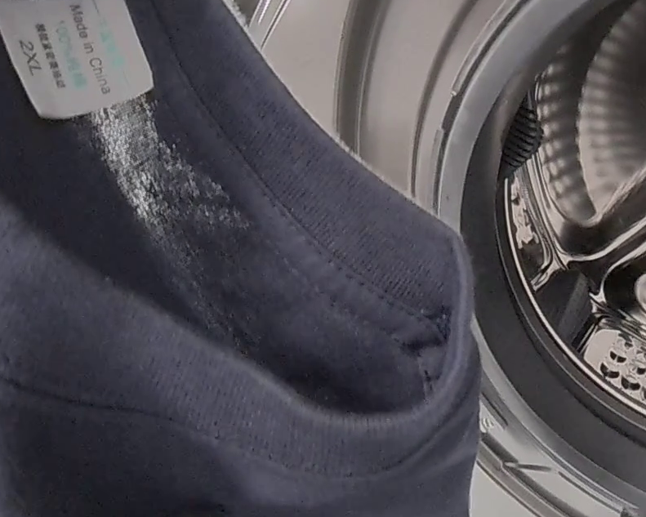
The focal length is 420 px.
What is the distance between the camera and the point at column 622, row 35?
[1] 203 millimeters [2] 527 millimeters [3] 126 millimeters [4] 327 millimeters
[4]
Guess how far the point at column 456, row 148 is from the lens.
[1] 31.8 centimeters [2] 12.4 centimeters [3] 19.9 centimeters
[3]
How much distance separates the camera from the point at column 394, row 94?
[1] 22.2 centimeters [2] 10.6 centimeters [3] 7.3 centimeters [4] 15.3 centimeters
[1]
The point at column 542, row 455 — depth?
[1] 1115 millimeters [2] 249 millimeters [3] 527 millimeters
[2]
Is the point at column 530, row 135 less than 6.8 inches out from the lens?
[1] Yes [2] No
[2]
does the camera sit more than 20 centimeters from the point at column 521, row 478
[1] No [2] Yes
[2]
